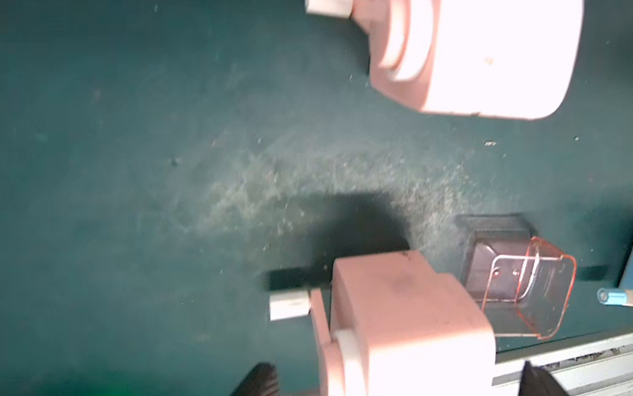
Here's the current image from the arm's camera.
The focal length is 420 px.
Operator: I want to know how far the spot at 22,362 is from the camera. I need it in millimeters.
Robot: Approx. 226mm
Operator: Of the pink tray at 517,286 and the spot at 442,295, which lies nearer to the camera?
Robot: The spot at 442,295
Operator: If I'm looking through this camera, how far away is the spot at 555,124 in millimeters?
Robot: Approx. 231mm
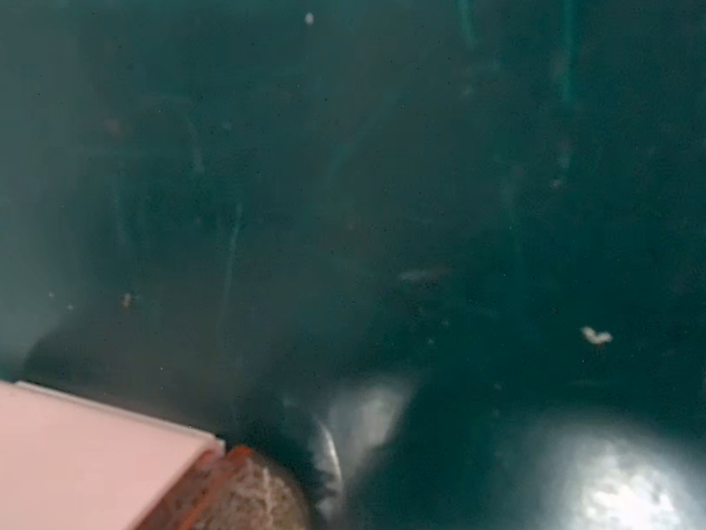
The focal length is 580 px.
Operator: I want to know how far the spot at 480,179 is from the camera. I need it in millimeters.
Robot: Approx. 77mm
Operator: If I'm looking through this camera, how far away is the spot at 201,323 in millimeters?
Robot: Approx. 95mm
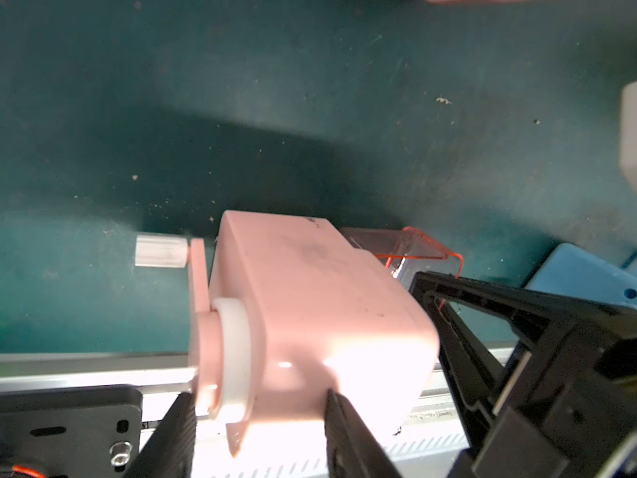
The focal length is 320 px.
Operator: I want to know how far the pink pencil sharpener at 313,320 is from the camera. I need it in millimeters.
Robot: Approx. 92mm
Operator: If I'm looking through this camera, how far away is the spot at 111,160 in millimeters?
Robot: Approx. 105mm
